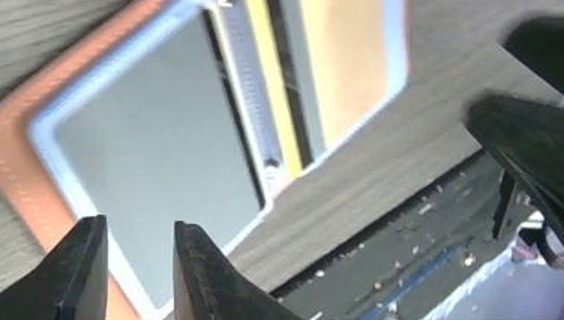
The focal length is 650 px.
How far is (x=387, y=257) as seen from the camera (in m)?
0.361

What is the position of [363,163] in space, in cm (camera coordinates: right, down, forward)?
(3.4, 0.1, 29.7)

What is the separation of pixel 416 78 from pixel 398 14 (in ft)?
0.209

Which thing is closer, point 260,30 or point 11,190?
point 11,190

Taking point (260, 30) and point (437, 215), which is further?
point (437, 215)

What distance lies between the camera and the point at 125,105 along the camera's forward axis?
163 millimetres

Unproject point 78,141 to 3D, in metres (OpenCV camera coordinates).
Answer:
(-0.051, -0.005, 0.156)

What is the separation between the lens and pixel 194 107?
0.181 metres

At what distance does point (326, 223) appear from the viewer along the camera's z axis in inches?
11.56

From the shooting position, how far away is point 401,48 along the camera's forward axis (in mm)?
250

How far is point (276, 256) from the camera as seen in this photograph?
0.274 m

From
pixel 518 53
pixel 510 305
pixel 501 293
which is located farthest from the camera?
pixel 510 305

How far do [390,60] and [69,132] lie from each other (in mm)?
135

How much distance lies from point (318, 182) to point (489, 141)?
0.306ft

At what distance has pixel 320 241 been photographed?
29.8cm

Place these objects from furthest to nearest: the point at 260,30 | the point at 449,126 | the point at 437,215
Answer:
the point at 437,215 > the point at 449,126 > the point at 260,30

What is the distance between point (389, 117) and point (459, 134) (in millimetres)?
82

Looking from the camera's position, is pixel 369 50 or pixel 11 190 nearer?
pixel 11 190

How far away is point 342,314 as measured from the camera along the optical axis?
1.150ft

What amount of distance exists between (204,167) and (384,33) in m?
0.085

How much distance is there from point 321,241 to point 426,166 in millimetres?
81

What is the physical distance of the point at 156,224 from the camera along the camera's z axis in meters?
0.191

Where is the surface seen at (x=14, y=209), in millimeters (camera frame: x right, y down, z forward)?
(-69, 13, 158)
